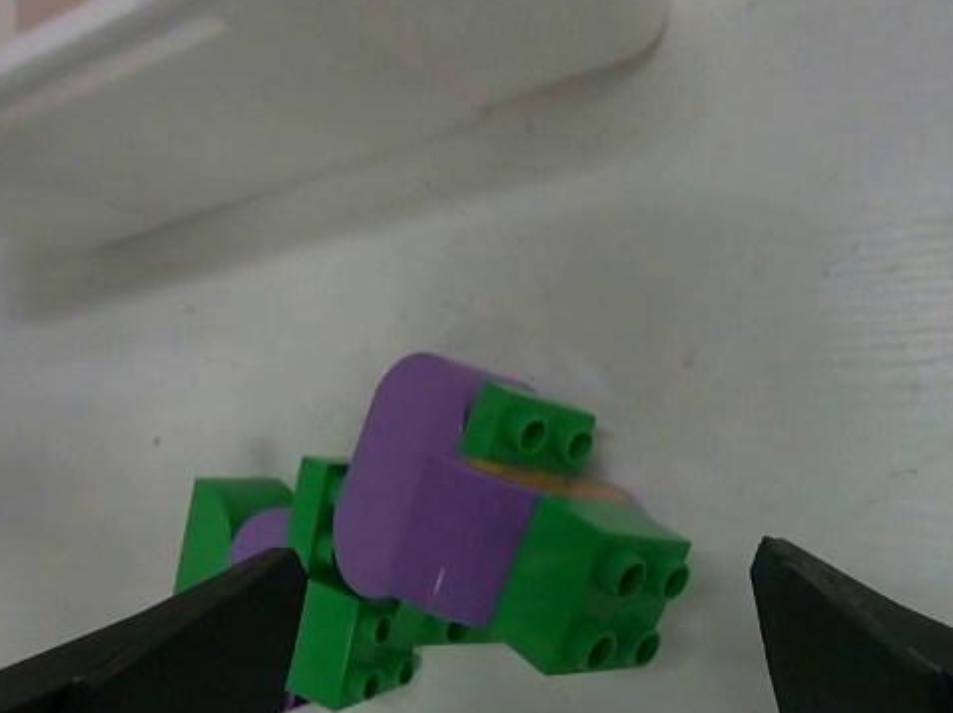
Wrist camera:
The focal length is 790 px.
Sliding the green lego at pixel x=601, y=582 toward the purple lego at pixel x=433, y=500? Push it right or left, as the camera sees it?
Left
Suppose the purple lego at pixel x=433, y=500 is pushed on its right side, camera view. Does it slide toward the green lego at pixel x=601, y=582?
No
